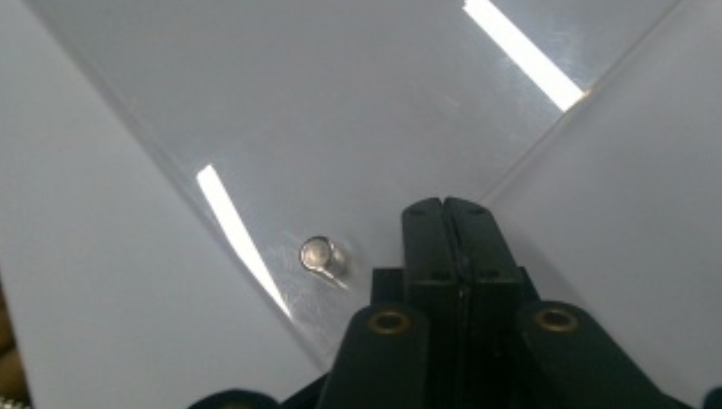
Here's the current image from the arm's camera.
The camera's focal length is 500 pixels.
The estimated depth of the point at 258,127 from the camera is 14 cm.
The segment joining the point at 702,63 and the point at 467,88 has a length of 5 cm.
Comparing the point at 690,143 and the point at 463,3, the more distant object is the point at 463,3.
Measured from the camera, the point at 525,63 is 12 cm away.
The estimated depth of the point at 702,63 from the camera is 11 cm.
